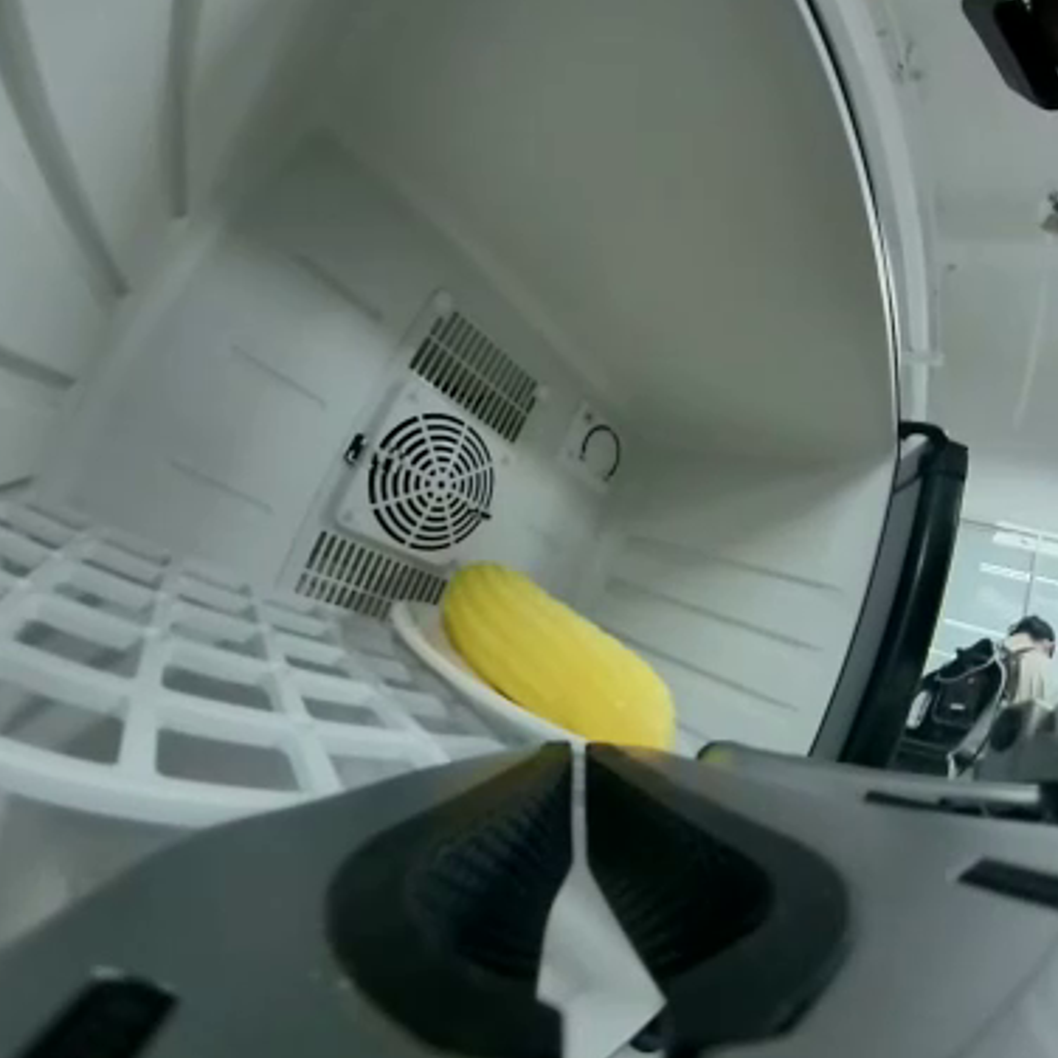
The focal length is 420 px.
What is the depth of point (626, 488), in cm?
36.8
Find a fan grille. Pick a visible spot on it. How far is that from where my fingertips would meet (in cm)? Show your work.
Where the fingertips would meet: pixel (618, 734), depth ≈ 11.0 cm
Fan grille: pixel (431, 479), depth ≈ 23.4 cm
Forward = object depth − fingertip depth = 23.4 − 11.0 = 12.4 cm
Right of the fingertips ≈ -9.8 cm
Down from the fingertips ≈ -8.8 cm
Total distance = √(forward² + right² + down²) = √(12.4² + (-9.8)² + (-8.8)²) = 18.1 cm
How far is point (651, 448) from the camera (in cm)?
37.0
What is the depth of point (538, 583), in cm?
32.4
